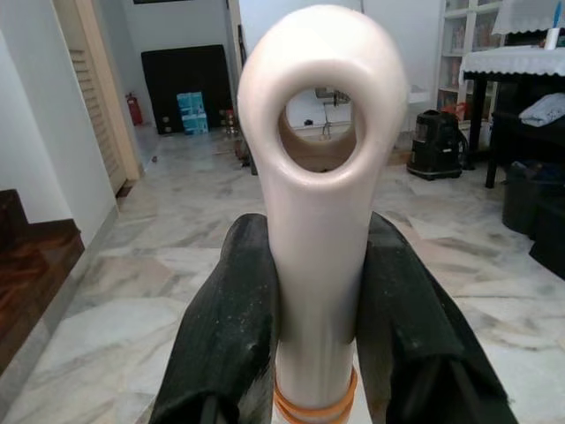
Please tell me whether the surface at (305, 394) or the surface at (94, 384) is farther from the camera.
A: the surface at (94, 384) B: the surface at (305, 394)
A

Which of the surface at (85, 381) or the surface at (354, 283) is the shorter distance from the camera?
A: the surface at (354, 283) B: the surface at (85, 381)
A

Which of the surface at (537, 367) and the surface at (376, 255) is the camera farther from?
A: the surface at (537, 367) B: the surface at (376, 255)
A

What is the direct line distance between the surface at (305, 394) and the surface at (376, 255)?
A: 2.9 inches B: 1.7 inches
B

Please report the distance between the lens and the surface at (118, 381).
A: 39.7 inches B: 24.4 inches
A

